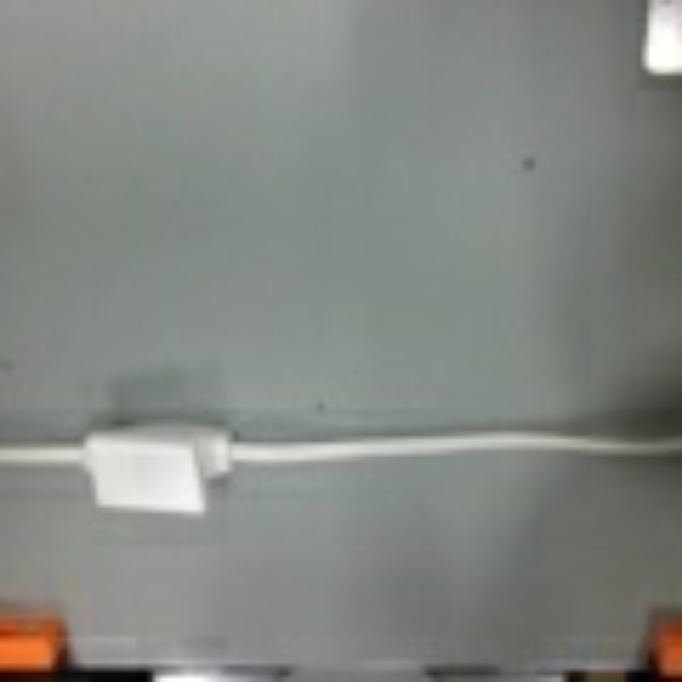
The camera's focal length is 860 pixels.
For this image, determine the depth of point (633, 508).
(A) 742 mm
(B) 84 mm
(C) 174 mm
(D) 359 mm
D

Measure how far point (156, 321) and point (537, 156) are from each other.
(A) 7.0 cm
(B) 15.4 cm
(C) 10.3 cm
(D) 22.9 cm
B

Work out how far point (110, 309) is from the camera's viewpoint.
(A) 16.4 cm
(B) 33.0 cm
B

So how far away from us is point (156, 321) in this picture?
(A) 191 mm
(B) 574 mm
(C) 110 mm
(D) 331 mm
D

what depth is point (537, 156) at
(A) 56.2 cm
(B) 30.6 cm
B

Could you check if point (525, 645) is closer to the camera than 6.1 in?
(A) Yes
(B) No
B

